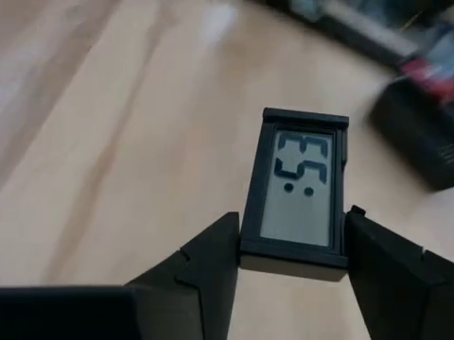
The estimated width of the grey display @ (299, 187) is 2.2 centimetres.
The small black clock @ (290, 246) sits 9.4 centimetres from the camera.
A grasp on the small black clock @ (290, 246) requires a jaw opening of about 3.2 centimetres.
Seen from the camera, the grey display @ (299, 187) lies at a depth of 10.6 centimetres.
